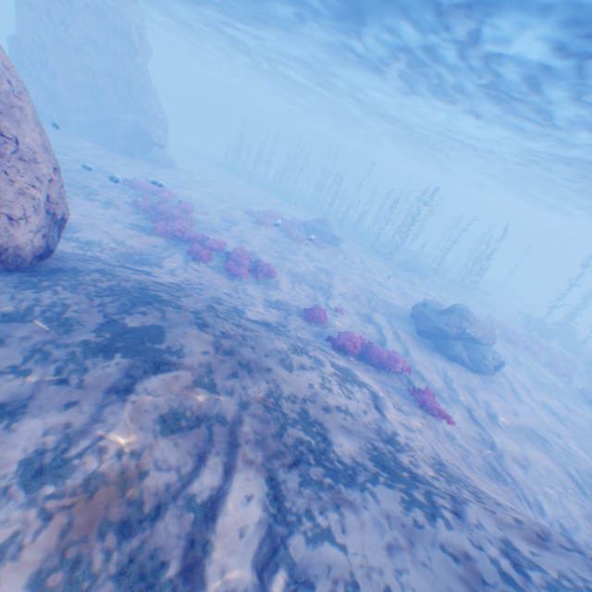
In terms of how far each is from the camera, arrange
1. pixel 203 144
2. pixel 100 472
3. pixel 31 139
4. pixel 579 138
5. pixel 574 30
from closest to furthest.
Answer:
pixel 100 472 → pixel 31 139 → pixel 574 30 → pixel 579 138 → pixel 203 144

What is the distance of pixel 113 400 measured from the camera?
4.01 metres

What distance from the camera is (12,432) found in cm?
335

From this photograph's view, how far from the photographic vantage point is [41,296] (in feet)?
17.8

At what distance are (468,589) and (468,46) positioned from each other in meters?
18.7

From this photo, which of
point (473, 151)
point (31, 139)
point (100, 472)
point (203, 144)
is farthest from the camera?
point (203, 144)

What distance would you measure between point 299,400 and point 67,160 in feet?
73.1

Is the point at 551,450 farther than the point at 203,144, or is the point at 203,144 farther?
the point at 203,144

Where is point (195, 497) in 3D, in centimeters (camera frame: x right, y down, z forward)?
(-120, 241, 355)

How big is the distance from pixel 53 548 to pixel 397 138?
1871 inches

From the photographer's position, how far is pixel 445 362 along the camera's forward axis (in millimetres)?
14164

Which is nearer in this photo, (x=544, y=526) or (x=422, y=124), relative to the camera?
(x=544, y=526)

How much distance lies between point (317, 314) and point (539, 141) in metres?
21.0

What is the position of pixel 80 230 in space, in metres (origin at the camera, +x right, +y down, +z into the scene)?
(-8.53, -2.57, 11.69)

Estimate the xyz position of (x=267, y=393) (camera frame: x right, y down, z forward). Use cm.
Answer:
(-53, 183, 556)

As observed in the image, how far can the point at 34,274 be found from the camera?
19.8ft

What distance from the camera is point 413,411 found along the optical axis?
28.2 feet

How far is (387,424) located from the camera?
6422 millimetres

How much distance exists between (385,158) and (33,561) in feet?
260

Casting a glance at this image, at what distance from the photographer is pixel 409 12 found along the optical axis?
42.3 ft

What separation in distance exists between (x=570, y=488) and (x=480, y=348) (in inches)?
285

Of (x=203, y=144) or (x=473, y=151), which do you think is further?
(x=203, y=144)

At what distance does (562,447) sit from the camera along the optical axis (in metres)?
10.9
